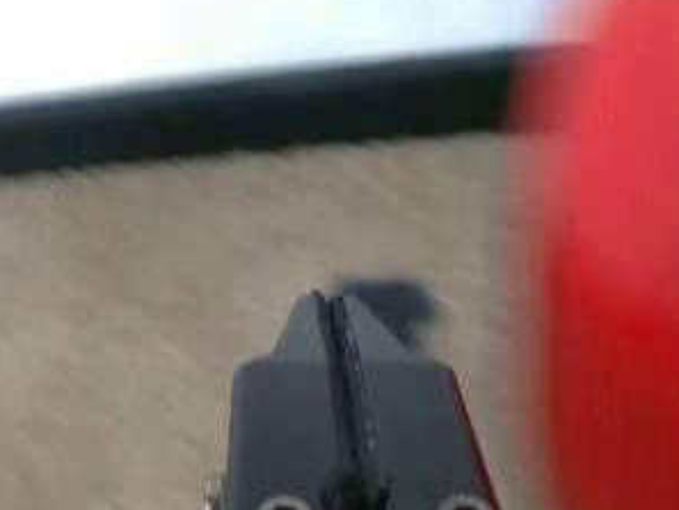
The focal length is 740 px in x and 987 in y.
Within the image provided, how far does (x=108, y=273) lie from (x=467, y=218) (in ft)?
0.738

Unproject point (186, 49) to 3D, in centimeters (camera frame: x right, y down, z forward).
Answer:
(-9.1, -9.1, 44.1)

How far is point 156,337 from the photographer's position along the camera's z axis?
17.23 inches

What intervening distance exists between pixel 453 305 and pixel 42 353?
24.8 centimetres

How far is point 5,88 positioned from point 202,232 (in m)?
0.138

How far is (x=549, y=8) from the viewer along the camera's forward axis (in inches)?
17.46

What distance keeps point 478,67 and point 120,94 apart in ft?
0.718

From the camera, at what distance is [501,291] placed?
449 millimetres

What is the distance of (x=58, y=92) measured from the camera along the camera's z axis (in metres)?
0.452

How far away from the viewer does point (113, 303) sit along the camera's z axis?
44.8cm

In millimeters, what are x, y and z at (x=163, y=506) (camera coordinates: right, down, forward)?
(-95, 103, 390)

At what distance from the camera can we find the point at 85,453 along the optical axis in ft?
1.322

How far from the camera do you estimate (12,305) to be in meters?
0.447

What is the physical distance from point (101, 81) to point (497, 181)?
0.249 metres

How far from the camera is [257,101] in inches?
18.31

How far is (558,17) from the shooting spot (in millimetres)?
449

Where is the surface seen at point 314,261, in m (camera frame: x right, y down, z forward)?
(-0.016, 0.004, 0.459)
